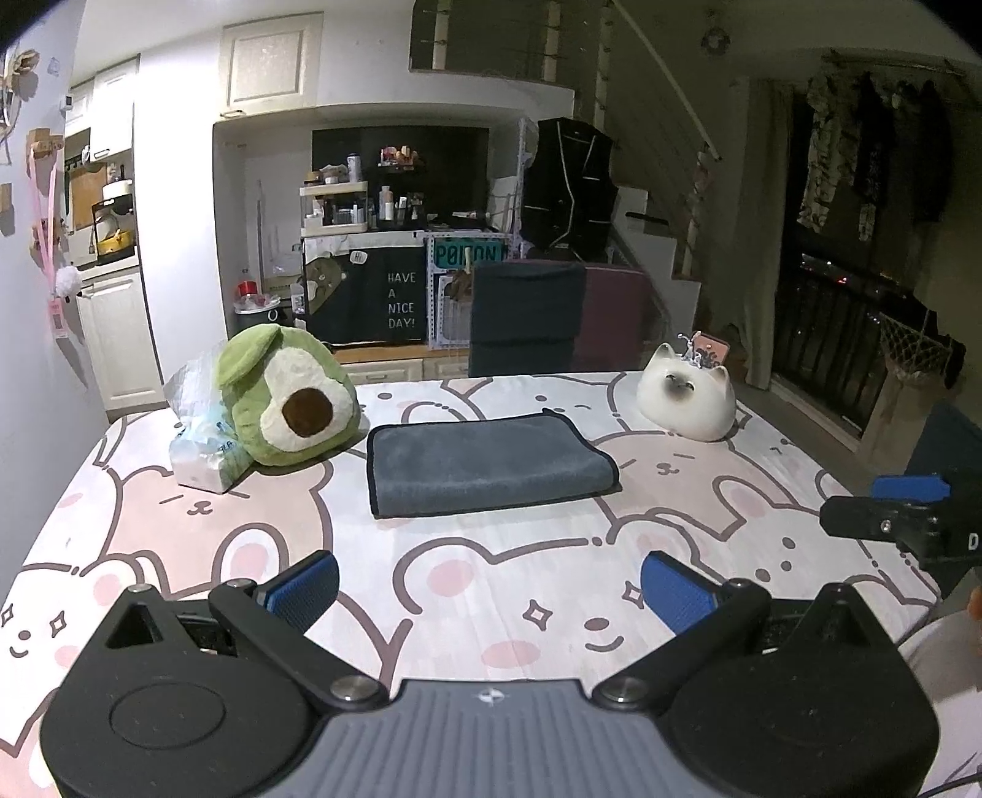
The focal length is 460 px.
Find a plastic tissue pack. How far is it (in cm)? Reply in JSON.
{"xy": [200, 430], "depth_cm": 47.7}
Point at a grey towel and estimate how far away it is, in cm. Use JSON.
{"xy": [485, 465], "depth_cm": 56.6}
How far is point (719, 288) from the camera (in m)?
2.816
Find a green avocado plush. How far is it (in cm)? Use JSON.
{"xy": [289, 399], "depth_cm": 52.5}
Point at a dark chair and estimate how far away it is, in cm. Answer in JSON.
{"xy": [528, 320], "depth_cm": 139.4}
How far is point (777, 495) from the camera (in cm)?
55.2
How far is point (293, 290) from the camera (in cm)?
212.7
